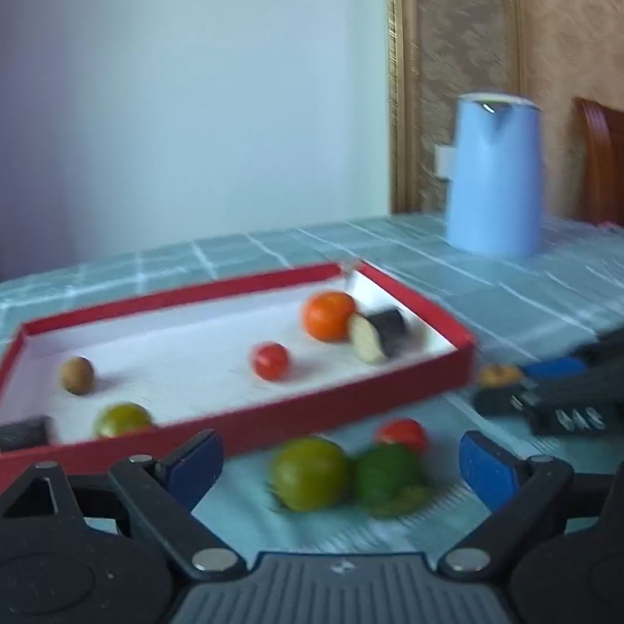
Operator: Tell me which way the tray at (172,352) should move sideways to be centred in the frame.
[A] right [B] left
Robot: A
Operator: To end up at the tray at (172,352), should the red cherry tomato at (268,358) be nudged left or right?
[A] left [B] right
Robot: A
Operator: Quick check: is the red cherry tomato at (268,358) too wide for fingers that open to 1.4 cm?
[A] No [B] Yes
Robot: B
